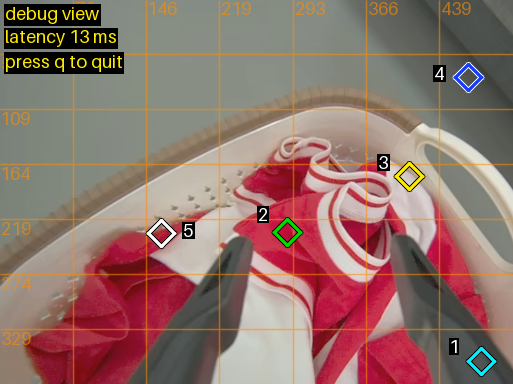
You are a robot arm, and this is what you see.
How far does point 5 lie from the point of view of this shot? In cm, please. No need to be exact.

Around 25 centimeters

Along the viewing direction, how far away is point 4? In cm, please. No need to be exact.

Around 39 centimeters

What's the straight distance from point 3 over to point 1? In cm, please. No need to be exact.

Around 18 centimeters

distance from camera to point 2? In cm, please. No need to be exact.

Around 21 centimeters

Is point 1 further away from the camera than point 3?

No

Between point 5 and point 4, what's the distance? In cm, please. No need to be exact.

Around 39 centimeters

